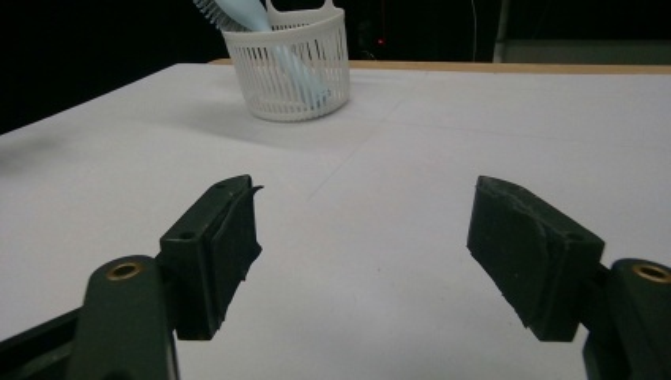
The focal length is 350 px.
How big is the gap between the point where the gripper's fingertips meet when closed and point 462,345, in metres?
0.09

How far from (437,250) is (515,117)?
180mm

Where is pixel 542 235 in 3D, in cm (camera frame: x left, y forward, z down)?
(-4.4, 7.2, 1.0)

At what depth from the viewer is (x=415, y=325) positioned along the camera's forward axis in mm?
163

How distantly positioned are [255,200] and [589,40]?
1.61m

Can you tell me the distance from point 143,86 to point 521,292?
0.65 m

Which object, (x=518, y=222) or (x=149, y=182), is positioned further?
(x=149, y=182)

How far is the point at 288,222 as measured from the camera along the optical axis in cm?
23.6

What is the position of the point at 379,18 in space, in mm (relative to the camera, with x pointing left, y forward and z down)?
(-236, 1831, -917)

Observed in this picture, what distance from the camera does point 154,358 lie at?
48 millimetres

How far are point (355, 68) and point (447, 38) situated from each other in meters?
1.28

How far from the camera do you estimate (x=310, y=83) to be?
33.9 cm

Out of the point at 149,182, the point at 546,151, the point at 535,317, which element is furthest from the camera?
the point at 149,182

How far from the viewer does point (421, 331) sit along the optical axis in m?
0.16

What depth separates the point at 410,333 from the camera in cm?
16.0

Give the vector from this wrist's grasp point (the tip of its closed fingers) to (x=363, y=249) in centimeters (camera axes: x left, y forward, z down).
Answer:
(-0.8, 9.4, 2.9)

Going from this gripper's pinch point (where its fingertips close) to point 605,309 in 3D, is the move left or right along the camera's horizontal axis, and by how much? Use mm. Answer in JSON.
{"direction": "right", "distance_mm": 42}

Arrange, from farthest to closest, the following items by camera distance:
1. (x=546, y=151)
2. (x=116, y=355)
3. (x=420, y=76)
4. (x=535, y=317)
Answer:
(x=420, y=76) > (x=546, y=151) > (x=535, y=317) > (x=116, y=355)

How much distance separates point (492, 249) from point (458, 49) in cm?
170.5

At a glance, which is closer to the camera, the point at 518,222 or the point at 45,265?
the point at 518,222

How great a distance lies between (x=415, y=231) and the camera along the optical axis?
212 mm

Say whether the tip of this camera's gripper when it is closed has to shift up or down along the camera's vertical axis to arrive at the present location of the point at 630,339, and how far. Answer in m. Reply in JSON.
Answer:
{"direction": "down", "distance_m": 0.017}

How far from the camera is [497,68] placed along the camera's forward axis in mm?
440

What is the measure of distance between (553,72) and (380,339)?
39.7 cm

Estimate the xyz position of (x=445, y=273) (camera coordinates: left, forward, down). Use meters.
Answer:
(-0.059, 0.184, 0.045)

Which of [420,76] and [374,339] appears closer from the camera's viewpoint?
[374,339]

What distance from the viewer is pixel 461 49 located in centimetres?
156.5
